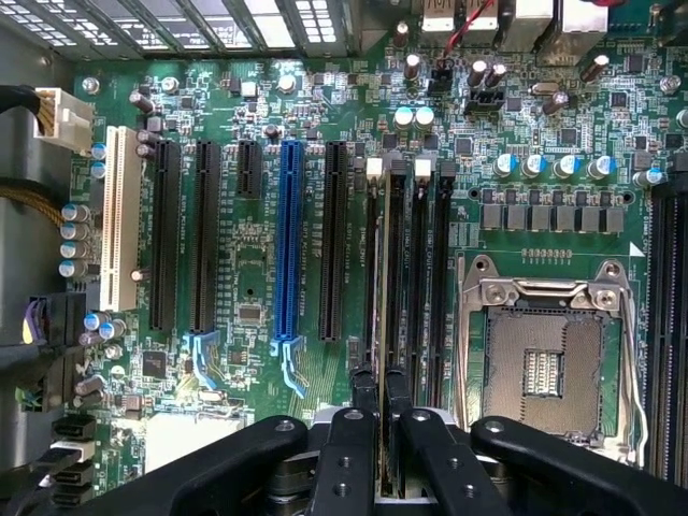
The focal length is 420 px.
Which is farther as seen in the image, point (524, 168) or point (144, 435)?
point (144, 435)

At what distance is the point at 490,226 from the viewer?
0.187 metres

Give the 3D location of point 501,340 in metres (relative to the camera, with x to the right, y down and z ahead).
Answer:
(0.071, 0.035, 0.188)

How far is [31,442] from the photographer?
20.3 centimetres

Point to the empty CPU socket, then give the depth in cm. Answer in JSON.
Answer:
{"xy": [547, 360], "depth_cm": 18.6}

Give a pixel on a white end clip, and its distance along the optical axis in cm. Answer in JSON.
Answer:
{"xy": [373, 166], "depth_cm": 17.8}

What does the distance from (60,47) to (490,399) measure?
0.851 feet

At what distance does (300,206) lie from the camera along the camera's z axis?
0.643ft

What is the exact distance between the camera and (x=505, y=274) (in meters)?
0.190

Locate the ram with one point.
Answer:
(384, 278)

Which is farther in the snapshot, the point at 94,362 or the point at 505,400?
the point at 94,362

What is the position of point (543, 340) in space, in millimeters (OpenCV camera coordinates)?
(89, 34, 187)

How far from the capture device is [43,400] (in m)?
0.186

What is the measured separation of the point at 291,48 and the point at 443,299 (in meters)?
0.134

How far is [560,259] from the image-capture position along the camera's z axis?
18.7cm

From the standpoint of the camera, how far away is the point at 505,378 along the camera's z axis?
0.188 m

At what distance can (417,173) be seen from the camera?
175 mm

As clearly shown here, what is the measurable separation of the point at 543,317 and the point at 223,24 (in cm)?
18.8

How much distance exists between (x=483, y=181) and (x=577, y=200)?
1.66 inches
